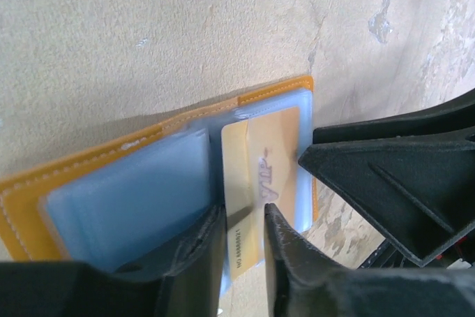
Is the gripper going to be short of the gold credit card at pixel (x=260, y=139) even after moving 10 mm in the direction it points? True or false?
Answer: true
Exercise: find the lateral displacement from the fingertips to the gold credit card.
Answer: right 8 mm
